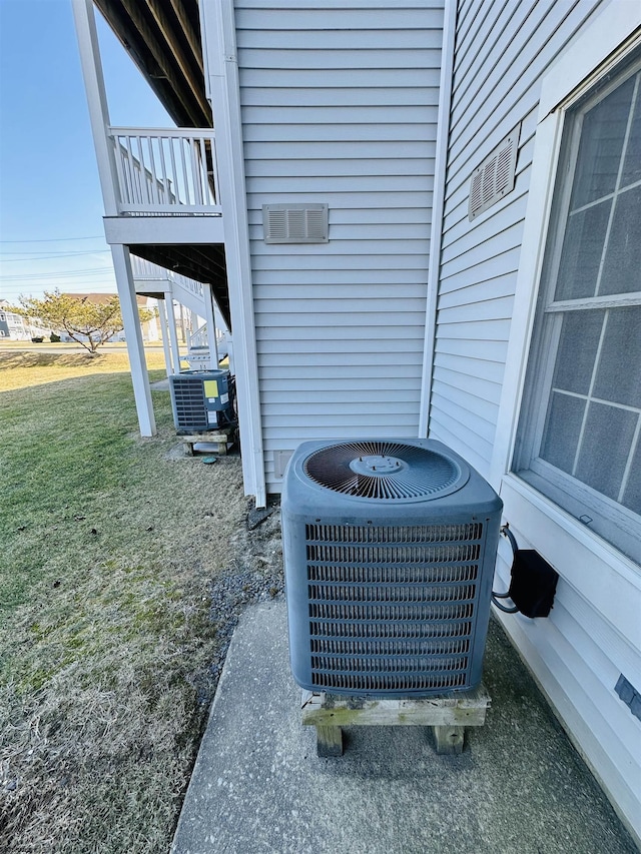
1. Report the depth value at the wooden platform under air conditioner at <396, 715>.
1.43 m
2. Estimate the camera's range to the air conditioner fan grille at <382, 471>.
1.46 m
